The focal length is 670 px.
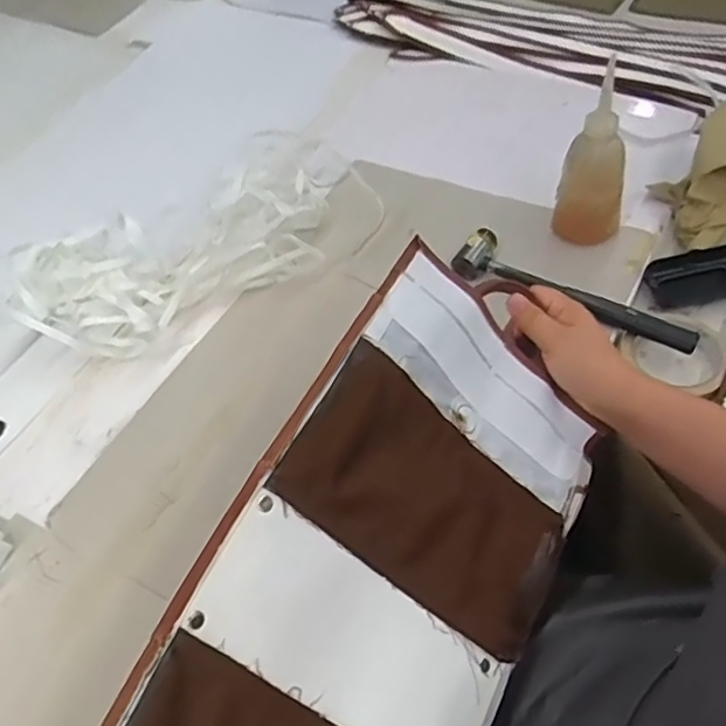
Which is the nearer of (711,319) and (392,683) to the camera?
(392,683)

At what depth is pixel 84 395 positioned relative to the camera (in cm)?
65.2

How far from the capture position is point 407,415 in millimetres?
458

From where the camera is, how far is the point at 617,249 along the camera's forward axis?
26.42 inches

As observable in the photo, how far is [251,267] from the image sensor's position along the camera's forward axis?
70.0 centimetres

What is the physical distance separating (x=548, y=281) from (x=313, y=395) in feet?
1.070

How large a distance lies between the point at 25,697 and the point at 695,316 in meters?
0.647

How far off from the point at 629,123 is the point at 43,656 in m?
0.794

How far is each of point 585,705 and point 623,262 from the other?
430 millimetres

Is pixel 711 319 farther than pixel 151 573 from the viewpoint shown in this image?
Yes

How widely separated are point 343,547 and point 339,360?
119 mm

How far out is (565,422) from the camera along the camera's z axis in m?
0.543

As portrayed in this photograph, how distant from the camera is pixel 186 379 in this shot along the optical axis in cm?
64.0

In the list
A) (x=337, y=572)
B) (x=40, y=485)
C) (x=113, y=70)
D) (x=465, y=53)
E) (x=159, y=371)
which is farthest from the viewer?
(x=113, y=70)

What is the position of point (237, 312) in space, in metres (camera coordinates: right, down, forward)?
(-0.126, -0.049, 0.702)

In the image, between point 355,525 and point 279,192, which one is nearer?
point 355,525

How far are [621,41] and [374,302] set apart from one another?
0.654m

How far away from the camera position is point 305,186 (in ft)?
2.508

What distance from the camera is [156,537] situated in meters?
0.547

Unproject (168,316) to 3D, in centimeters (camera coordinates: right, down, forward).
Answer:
(-18.5, -4.2, 66.6)

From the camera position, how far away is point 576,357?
0.522 meters

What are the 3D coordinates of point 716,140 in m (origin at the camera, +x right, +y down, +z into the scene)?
(0.373, -0.231, 0.706)

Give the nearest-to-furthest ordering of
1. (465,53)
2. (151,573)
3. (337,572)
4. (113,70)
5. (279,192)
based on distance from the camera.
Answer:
(337,572) → (151,573) → (279,192) → (465,53) → (113,70)
